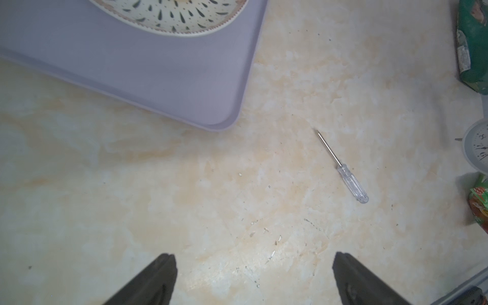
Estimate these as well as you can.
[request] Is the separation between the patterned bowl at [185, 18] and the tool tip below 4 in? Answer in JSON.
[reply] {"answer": false}
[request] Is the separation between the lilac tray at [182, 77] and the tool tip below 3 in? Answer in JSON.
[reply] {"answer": false}
